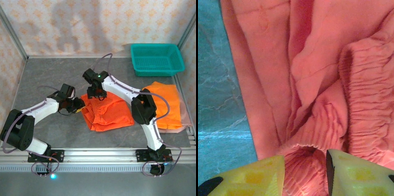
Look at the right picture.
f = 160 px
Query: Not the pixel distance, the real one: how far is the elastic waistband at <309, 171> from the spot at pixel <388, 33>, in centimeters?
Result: It's about 13.0 centimeters.
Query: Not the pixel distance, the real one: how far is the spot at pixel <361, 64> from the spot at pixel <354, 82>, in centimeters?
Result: It's about 1.4 centimeters.
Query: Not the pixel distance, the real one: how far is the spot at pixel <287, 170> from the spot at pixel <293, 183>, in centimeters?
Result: It's about 1.0 centimeters.
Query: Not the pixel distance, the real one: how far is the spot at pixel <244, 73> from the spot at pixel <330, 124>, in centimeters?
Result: It's about 7.4 centimeters.
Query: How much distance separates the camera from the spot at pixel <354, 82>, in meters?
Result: I'd say 0.127 meters.
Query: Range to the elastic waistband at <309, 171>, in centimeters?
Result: Around 12.7 centimeters.
